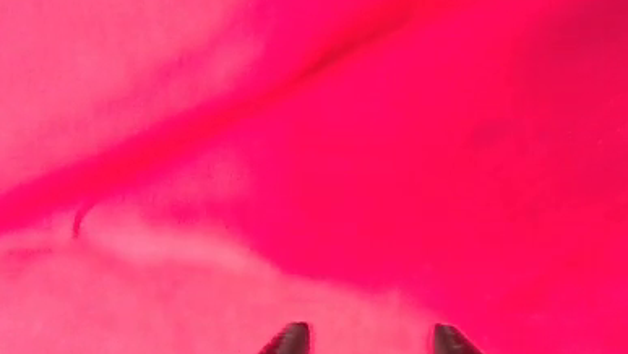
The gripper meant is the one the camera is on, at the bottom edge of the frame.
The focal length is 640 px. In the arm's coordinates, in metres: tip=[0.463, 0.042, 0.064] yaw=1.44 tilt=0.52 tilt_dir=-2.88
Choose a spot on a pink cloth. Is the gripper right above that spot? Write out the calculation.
Pink cloth: at (184, 106)
Spot straight below the gripper: (406, 257)
Error right in the picture ≈ -0.067 m
Error up in the picture ≈ 0.045 m
Picture right, in the arm's axes = (cos(yaw), sin(yaw)) = (cos(1.44), sin(1.44)) = (0.130, 0.991)
Picture up, in the arm's axes = (-sin(yaw), cos(yaw)) = (-0.991, 0.130)
Move = error right × picture right + error up × picture up = -0.067 × (0.130, 0.991) + 0.045 × (-0.991, 0.130) = (-0.053, -0.061) m
Target = tip + move = (0.463, 0.042) + (-0.053, -0.061) = (0.410, -0.019) m
Length of the move = √((-0.053)² + (-0.061)²) = 0.081 m
Lined up (within 0.02 m)? 0.081 ≥ 0.02, so no
